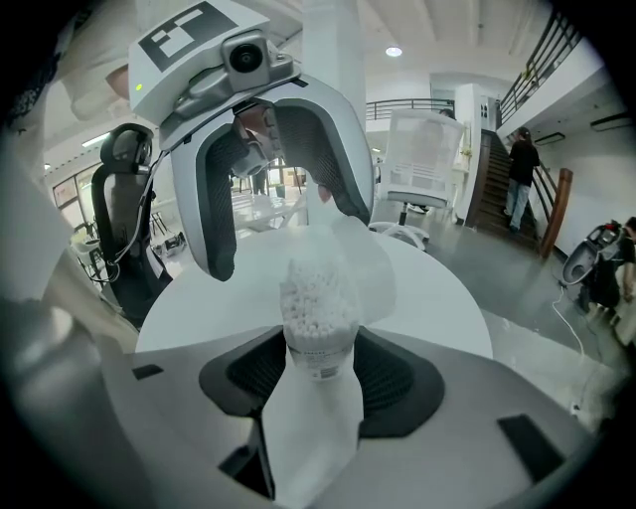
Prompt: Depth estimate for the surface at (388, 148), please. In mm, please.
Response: 713

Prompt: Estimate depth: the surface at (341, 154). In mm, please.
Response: 74

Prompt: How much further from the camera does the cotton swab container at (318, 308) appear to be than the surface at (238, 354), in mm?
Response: 39

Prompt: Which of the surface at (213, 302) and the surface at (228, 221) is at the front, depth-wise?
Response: surface at (228, 221)

